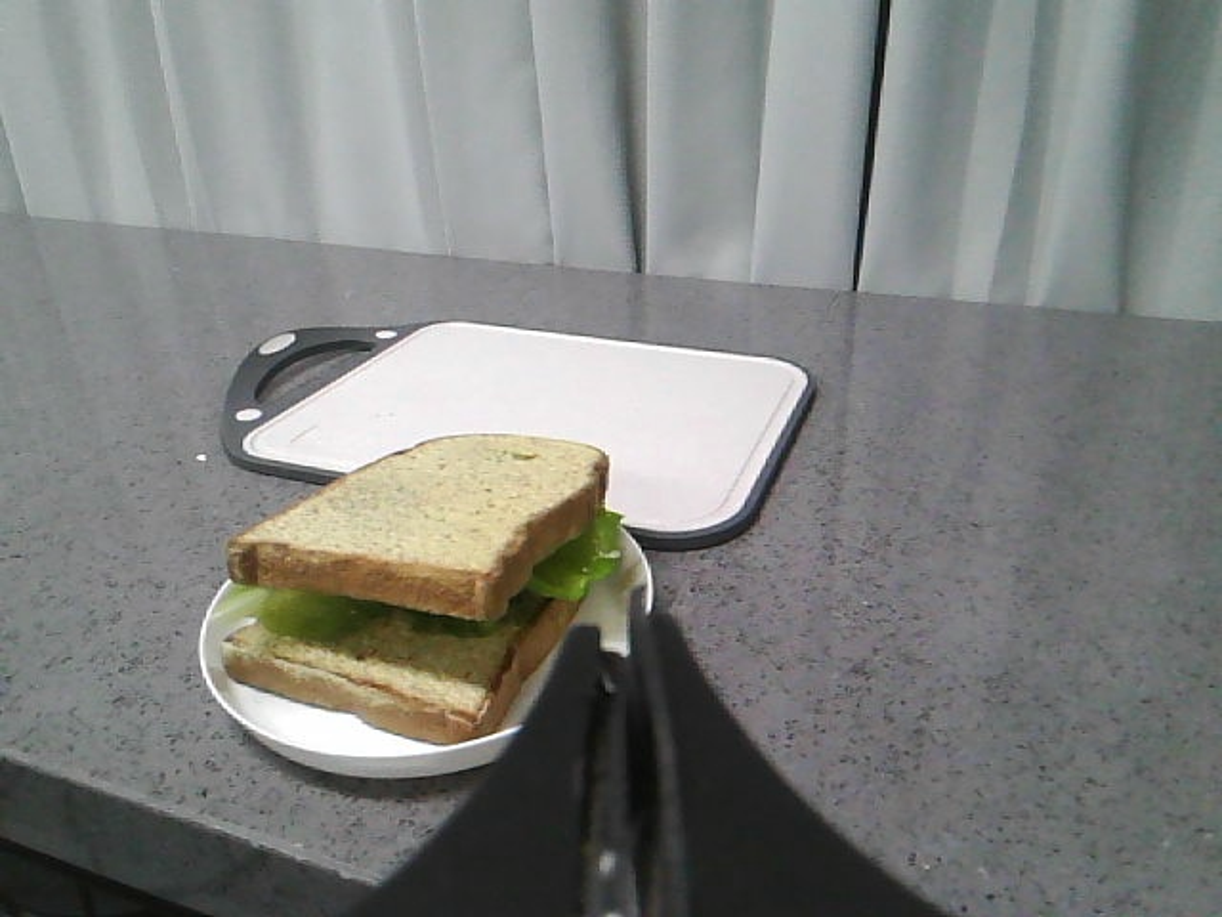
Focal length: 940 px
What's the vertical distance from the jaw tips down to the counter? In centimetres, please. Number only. 17.6
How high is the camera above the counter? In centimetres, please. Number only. 25.7
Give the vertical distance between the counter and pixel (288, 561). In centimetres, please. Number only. 6.5
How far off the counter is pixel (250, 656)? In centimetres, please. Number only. 2.1
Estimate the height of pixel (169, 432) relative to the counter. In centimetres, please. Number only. 0.0
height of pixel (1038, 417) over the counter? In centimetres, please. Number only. 0.0
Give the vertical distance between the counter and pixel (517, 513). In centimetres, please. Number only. 7.0
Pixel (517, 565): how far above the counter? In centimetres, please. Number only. 6.7
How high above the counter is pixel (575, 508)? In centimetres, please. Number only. 6.2
